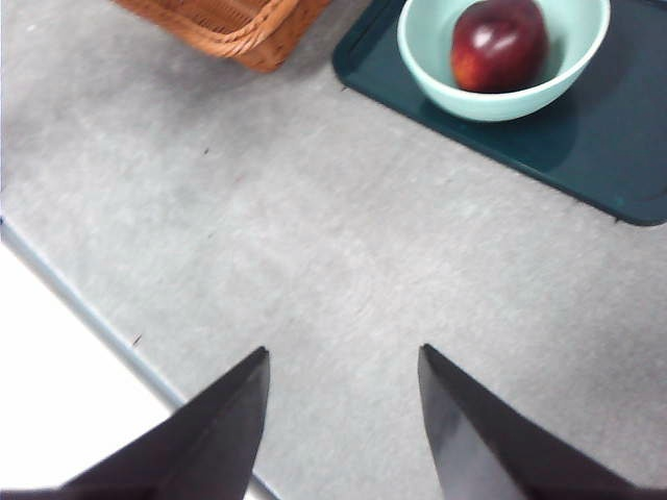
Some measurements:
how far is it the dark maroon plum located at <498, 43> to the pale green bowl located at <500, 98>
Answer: Roughly 1.5 in.
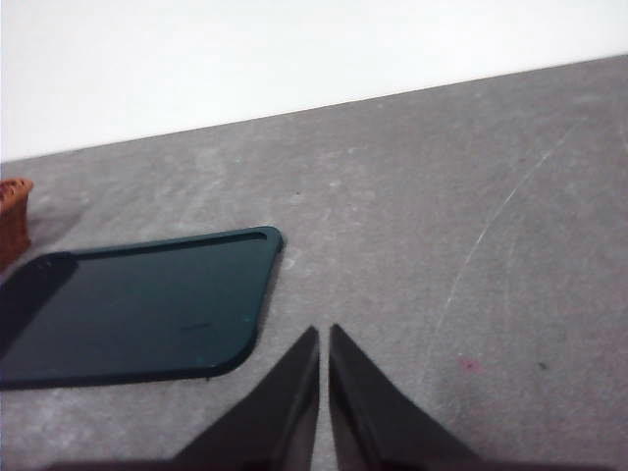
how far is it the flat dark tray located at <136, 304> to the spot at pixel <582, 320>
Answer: Roughly 12.3 in.
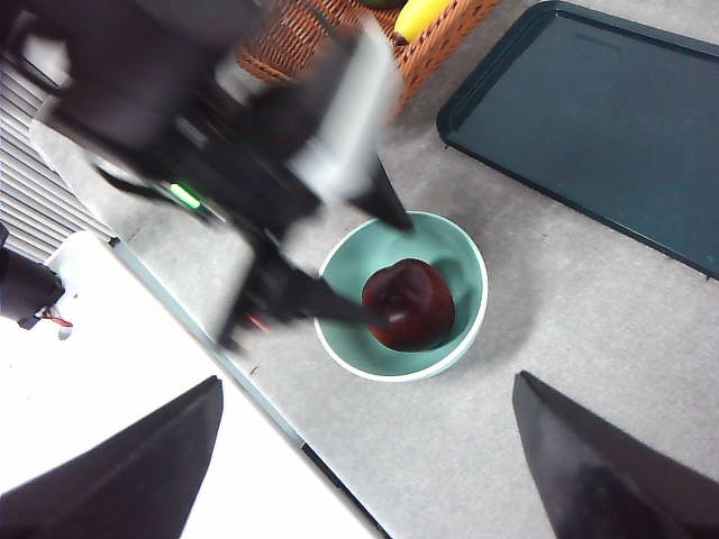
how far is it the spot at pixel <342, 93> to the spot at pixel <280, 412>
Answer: Roughly 10.7 in.
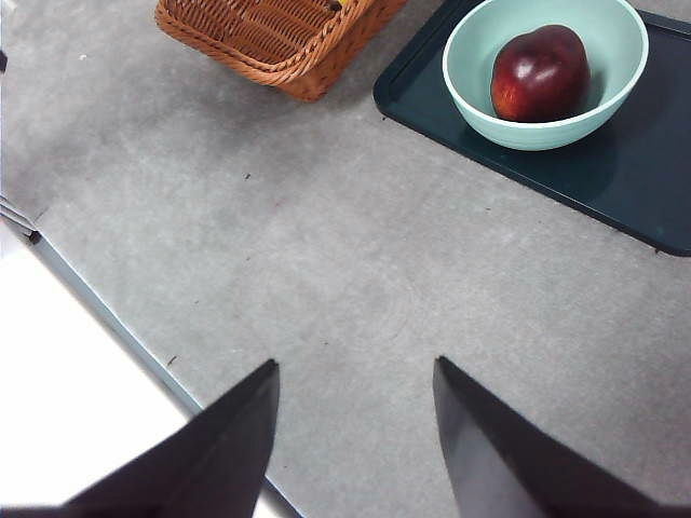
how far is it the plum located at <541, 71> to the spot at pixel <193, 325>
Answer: Roughly 11.5 in.
